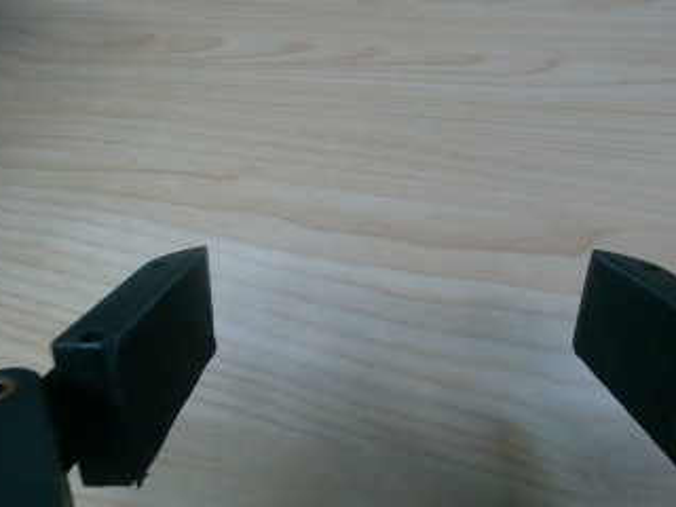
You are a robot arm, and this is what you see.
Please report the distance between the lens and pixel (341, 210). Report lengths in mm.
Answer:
167 millimeters.
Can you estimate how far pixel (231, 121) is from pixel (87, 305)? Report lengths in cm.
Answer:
9.7 centimeters.
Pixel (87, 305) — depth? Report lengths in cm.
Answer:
15.4 centimeters.
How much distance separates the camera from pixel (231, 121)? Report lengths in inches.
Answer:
8.0 inches.
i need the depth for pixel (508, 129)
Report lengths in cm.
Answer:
18.3 centimeters.
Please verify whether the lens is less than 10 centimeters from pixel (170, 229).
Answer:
No.
